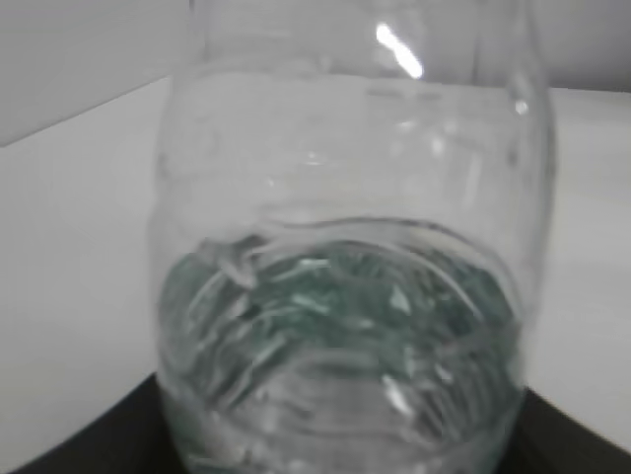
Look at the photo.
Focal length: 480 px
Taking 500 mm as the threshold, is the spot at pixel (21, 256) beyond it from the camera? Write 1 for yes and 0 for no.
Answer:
0
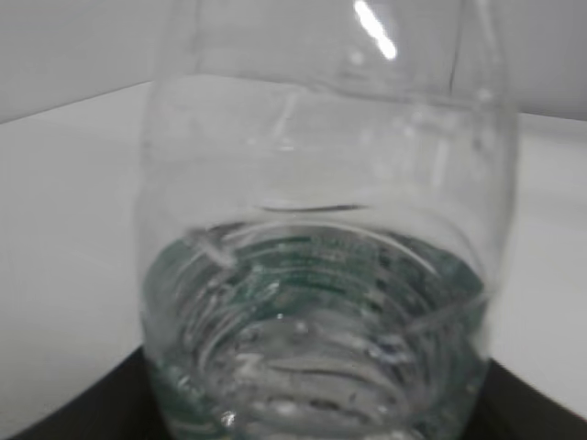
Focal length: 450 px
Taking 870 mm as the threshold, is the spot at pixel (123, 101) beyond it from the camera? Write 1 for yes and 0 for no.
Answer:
0
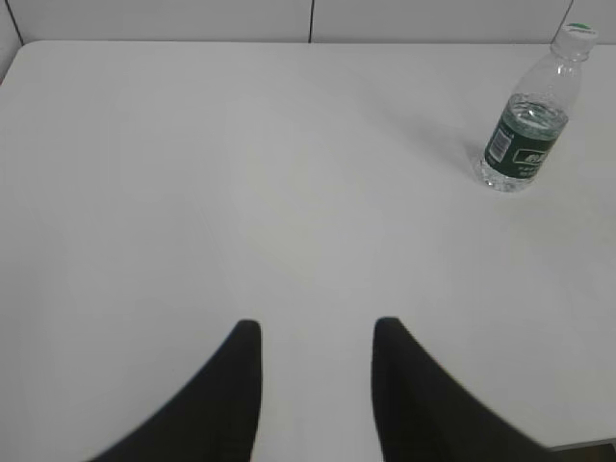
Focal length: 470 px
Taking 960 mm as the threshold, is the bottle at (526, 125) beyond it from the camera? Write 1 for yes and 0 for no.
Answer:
0
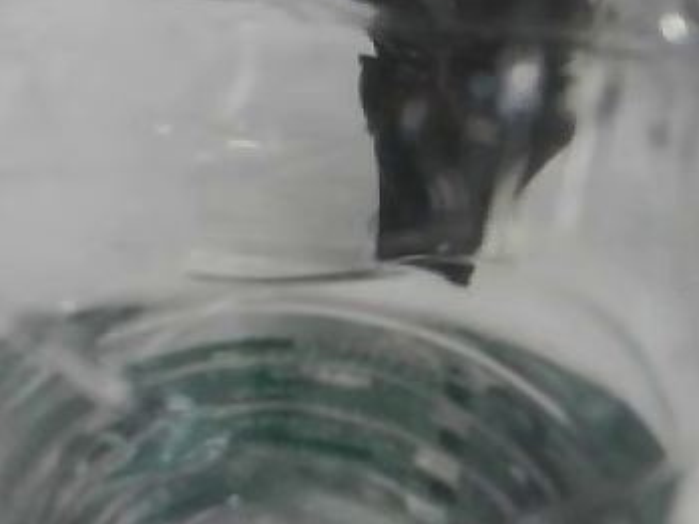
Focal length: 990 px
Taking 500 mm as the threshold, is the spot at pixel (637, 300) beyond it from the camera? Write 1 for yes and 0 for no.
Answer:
0
